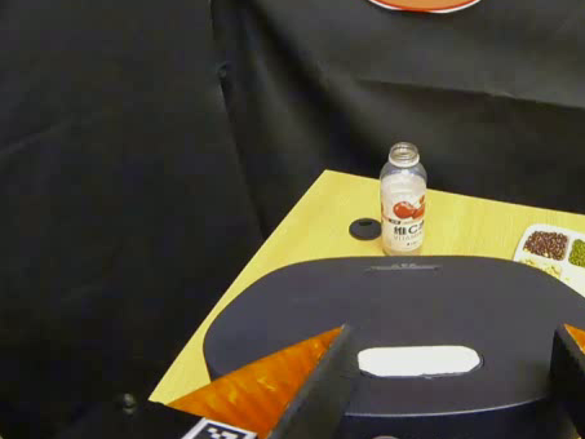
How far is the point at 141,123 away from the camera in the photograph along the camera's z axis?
704 mm

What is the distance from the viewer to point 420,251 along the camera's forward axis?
0.585m

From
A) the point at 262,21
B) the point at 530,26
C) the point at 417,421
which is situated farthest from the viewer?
the point at 262,21

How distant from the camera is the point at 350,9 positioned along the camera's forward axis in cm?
64.4

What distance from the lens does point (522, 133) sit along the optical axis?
63.6 centimetres

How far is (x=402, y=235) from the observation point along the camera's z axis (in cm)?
53.8

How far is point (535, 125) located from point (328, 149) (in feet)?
1.394

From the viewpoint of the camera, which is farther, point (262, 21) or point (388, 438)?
point (262, 21)

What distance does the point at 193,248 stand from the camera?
89.8 centimetres

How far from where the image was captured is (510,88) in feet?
1.975

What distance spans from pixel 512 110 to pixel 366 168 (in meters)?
0.326

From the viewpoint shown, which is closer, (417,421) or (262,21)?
(417,421)

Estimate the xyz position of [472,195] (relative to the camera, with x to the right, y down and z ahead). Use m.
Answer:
(0.352, -0.051, 0.755)

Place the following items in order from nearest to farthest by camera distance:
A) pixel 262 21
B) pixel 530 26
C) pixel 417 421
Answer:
pixel 417 421
pixel 530 26
pixel 262 21

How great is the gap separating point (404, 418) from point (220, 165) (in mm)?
805

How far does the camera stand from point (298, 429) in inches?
3.94

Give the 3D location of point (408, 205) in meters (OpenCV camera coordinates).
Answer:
(0.146, -0.019, 0.503)

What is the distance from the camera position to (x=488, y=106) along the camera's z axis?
63.4 cm

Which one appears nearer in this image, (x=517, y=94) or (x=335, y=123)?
(x=517, y=94)

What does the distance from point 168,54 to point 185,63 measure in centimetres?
4.5

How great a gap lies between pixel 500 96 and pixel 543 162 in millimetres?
171

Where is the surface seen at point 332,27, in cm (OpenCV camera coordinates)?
(4.7, -38.8, 67.7)

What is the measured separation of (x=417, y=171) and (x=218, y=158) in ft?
1.639
